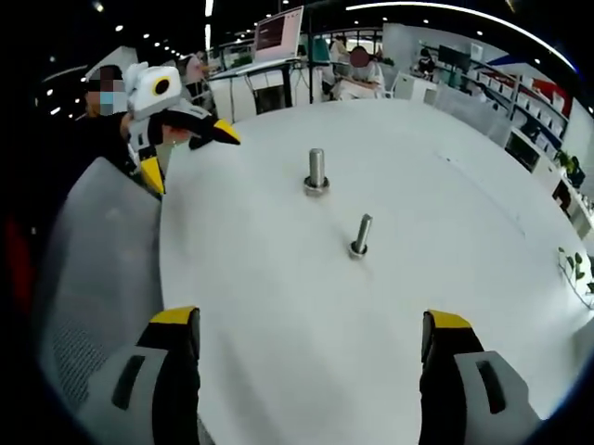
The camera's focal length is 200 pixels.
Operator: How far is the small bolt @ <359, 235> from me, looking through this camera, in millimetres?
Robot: 186 mm
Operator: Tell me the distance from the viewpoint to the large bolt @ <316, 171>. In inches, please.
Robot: 9.7 in
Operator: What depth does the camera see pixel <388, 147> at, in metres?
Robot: 0.371 m
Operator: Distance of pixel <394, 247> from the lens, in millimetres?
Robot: 214 mm
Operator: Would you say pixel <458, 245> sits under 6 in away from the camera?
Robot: no
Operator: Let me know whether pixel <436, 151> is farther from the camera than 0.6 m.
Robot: no
